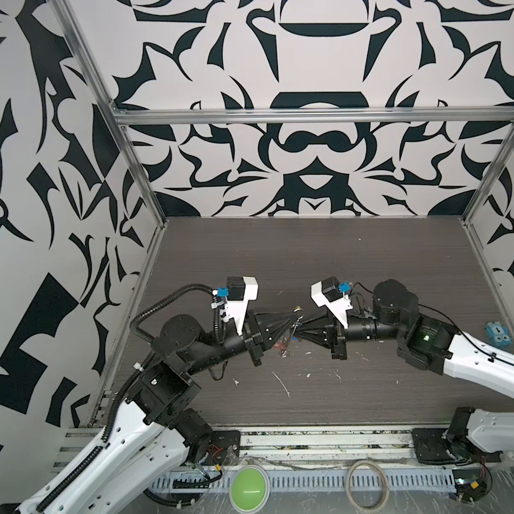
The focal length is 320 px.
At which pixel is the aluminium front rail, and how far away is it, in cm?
(374, 446), 76.6 cm
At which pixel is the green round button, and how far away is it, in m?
(250, 488), 0.694 m
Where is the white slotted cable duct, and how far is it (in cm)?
(164, 480), 71.5 cm
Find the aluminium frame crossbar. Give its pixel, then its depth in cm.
(116, 114), 92.7 cm
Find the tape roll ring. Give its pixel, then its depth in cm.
(386, 487), 69.0 cm
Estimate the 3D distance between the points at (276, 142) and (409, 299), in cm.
71.8
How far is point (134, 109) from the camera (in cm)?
94.5
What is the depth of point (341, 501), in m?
0.69
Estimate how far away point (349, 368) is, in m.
0.88
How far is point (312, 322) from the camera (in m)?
0.59
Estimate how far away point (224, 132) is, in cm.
98.8
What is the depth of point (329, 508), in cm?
68.7
